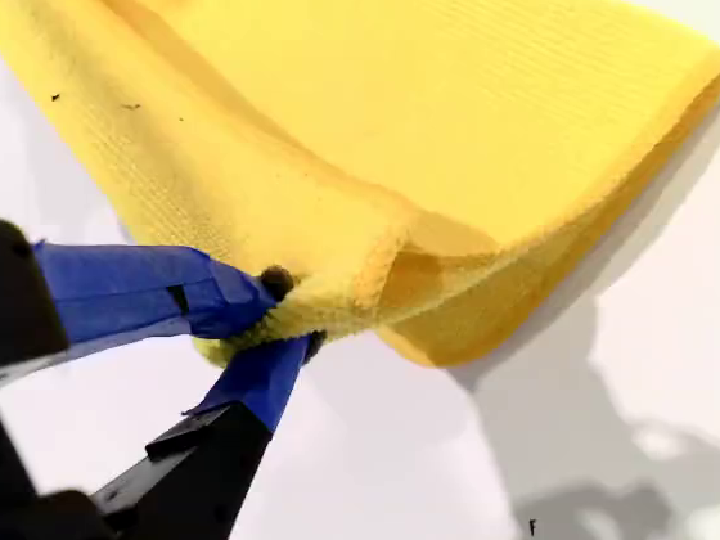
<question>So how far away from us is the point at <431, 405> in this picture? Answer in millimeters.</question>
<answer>194 mm, roughly.</answer>
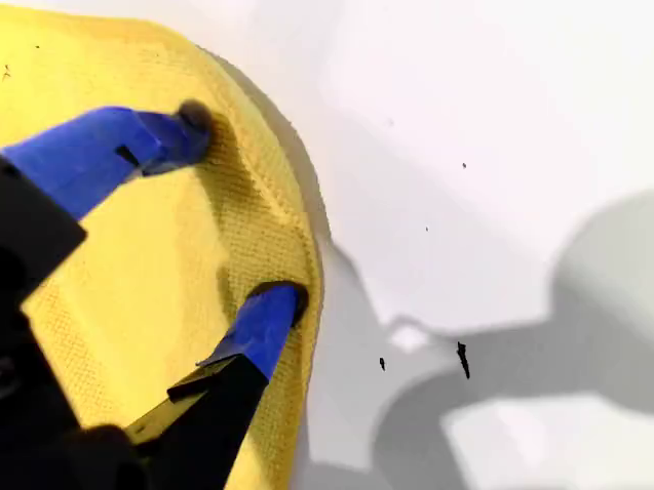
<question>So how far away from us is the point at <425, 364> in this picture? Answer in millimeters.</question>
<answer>128 mm, roughly.</answer>
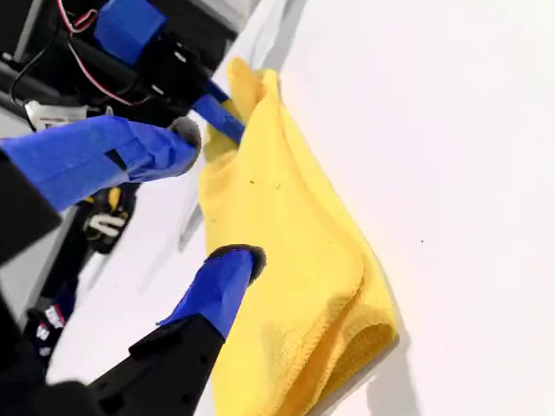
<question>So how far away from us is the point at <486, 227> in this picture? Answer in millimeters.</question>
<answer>167 mm, roughly.</answer>
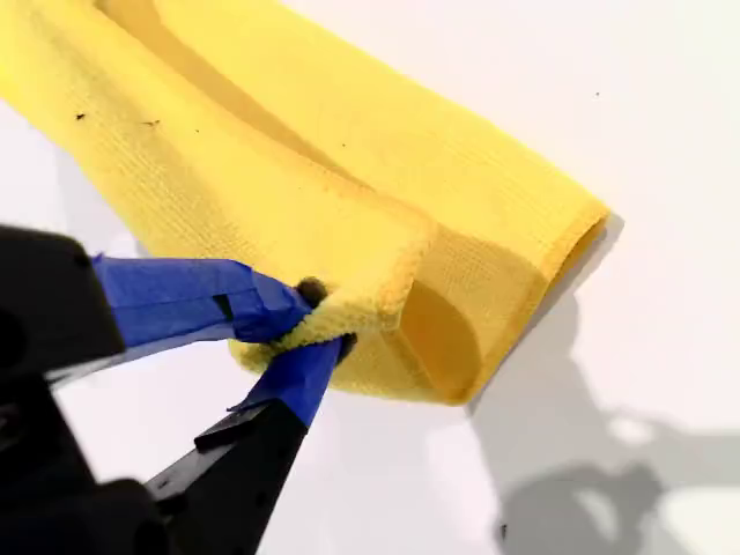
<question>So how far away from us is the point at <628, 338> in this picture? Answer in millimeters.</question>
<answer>161 mm, roughly.</answer>
